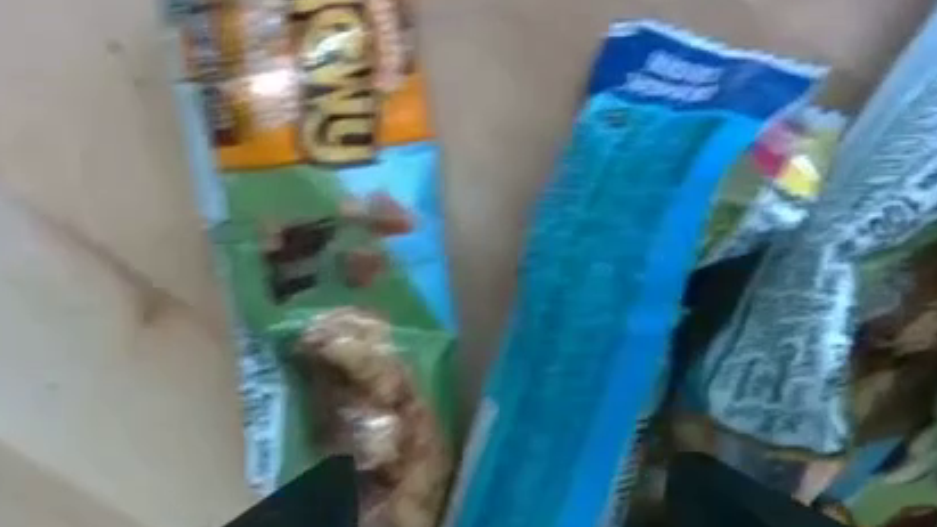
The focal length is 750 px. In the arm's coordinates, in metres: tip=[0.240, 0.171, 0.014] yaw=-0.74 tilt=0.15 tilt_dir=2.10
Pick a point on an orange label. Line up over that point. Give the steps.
Orange label: at (322, 99)
Spot straight below the gripper: (531, 494)
Gap right in the picture ≈ -0.031 m
Gap up in the picture ≈ 0.055 m
Picture right, in the arm's axes = (cos(yaw), sin(yaw)) = (cos(-0.74), sin(-0.74)) = (0.738, -0.674)
Picture up, in the arm's axes = (-sin(yaw), cos(yaw)) = (0.674, 0.738)
Move = gap right * picture right + gap up * picture up = -0.031 * (0.738, -0.674) + 0.055 * (0.674, 0.738) = (0.014, 0.061) m
New position = tip + move = (0.240, 0.171) + (0.014, 0.061) = (0.254, 0.232) m
Length of the move = sqrt(0.014^2 + 0.061^2) = 0.063 m
Already lined up (within 0.02 m)? 0.063 >= 0.02, so no
